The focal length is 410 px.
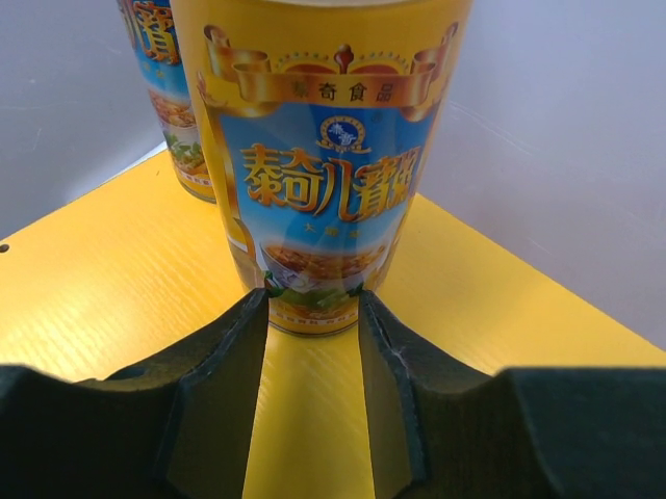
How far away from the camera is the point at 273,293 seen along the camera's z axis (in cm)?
14.3

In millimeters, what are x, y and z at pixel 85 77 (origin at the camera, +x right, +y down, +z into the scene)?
(-324, -225, 532)

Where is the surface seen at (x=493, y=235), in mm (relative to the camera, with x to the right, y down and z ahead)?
(205, -14, 506)

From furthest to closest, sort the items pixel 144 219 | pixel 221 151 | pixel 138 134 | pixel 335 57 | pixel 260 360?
pixel 138 134, pixel 144 219, pixel 260 360, pixel 221 151, pixel 335 57

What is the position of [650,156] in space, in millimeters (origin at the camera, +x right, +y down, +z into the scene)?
(270, -76, 337)

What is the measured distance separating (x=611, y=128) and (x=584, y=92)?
3.9cm

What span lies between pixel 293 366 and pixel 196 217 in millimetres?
93

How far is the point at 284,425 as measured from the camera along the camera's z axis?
151 mm

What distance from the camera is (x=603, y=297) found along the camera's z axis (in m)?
0.439

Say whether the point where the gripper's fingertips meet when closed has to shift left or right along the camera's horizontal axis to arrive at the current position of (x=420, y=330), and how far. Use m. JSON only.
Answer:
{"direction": "right", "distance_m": 0.046}

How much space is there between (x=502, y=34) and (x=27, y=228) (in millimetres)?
404

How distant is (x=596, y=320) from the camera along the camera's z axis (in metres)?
0.184

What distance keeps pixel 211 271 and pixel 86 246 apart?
6.2 cm

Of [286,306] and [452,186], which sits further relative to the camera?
[452,186]

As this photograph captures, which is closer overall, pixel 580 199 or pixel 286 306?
pixel 286 306

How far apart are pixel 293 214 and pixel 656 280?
16.95 inches

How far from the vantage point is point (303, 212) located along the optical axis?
0.346 ft

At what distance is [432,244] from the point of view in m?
0.203

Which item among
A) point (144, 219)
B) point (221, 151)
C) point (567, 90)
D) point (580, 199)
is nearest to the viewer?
point (221, 151)

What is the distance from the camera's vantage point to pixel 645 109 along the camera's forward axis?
12.72 inches

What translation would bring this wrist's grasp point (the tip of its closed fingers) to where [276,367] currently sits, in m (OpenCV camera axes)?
(-0.015, 0.029, 0.014)

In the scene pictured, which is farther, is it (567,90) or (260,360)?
(567,90)

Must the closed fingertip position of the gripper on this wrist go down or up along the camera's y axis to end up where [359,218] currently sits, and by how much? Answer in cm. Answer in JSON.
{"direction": "up", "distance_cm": 2.7}

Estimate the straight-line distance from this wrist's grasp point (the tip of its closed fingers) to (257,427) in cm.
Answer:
5.2

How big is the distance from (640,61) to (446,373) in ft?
1.189

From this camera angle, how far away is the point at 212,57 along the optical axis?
0.079 meters

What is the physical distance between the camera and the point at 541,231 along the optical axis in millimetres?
454
